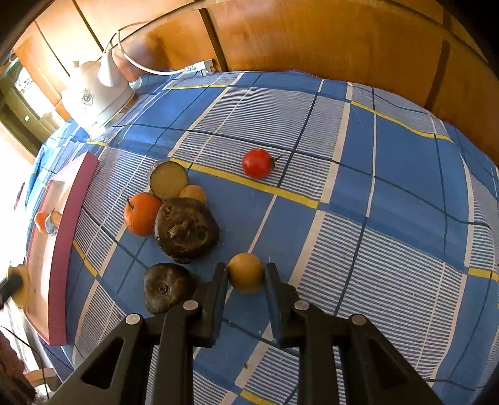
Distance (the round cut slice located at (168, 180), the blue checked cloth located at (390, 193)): 195 millimetres
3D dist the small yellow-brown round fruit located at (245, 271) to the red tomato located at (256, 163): 86 millimetres
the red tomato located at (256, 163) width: 27 millimetres
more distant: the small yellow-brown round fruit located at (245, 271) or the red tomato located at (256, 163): The red tomato
